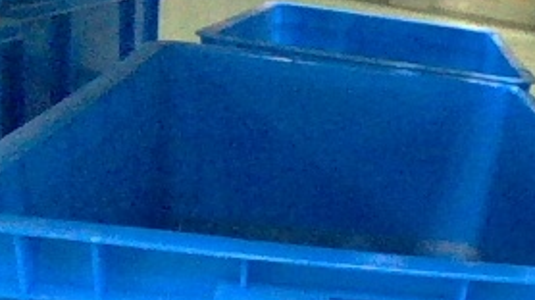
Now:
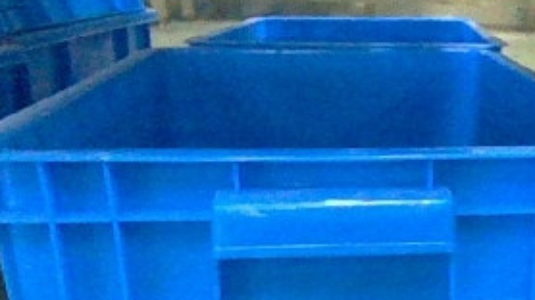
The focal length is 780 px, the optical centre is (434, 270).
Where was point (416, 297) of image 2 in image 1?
out of view
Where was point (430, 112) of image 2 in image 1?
[447, 143]
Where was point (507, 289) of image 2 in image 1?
out of view
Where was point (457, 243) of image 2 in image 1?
out of view
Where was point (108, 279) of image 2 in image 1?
out of view
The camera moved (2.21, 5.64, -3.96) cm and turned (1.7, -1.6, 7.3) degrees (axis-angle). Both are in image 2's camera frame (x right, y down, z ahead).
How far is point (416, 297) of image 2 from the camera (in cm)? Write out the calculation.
Same point in image 1: out of view, so can't triangulate
Depth by eye ≈ 35.9 cm
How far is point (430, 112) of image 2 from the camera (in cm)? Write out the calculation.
Same point in image 1: (447, 143)
Lens distortion: small
With the camera's turn undone = (447, 143) rotated by (-1.7, 1.6, -7.3) degrees = (454, 165)
Shift in y = 165 − 112 = 53 px
Pixels from centre = 165 − 270 = -105 px
Depth = (focal length × move down − pixels from centre × move ahead) ÷ shift = (780 × 5.64 − (-105) × (-3.96)) ÷ 53 = (4399.2 − 415.8) ÷ 53 = 3983.4 ÷ 53 = 75.2 cm
